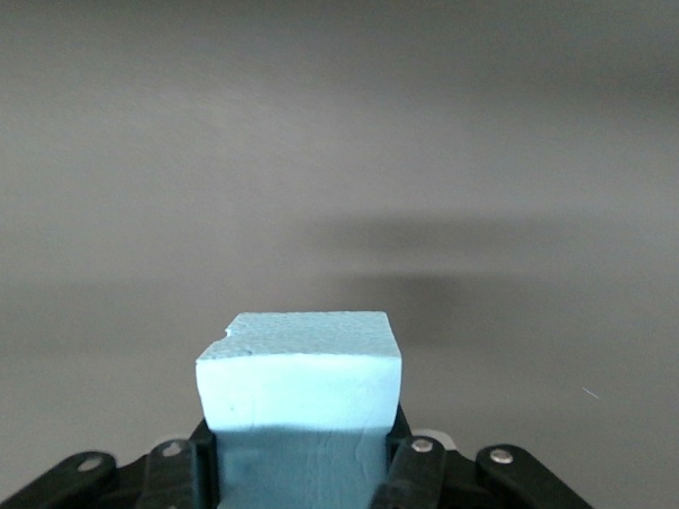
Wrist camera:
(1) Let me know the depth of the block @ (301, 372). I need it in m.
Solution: 0.117m
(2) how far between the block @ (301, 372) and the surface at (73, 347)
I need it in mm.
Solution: 372mm
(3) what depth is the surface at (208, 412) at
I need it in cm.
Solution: 12.1cm
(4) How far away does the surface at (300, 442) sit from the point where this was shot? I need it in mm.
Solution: 120mm
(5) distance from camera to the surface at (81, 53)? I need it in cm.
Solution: 34.4cm
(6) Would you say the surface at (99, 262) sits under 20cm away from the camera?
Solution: no
